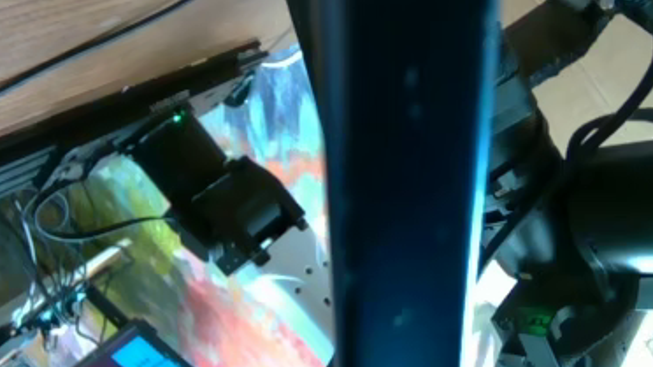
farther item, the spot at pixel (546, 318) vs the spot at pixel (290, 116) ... The spot at pixel (290, 116).
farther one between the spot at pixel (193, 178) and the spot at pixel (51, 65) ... The spot at pixel (193, 178).
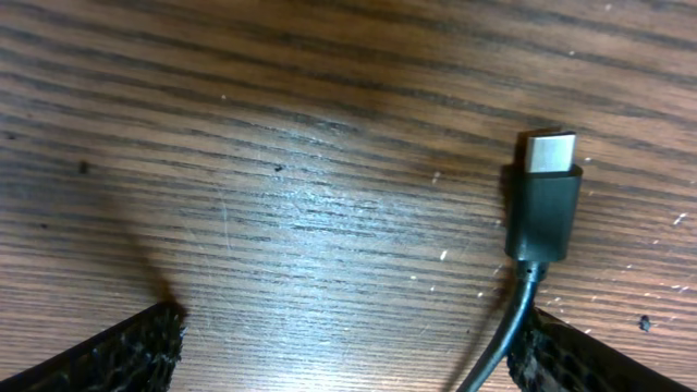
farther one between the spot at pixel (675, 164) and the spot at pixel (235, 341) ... The spot at pixel (235, 341).
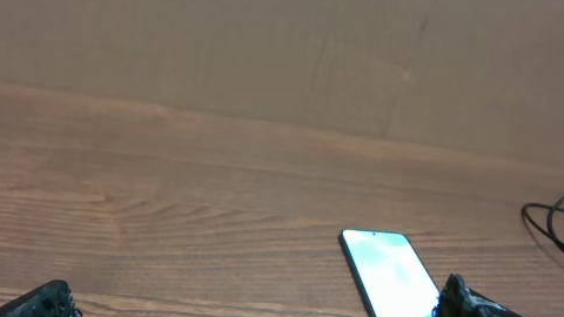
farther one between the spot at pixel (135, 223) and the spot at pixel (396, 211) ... The spot at pixel (396, 211).
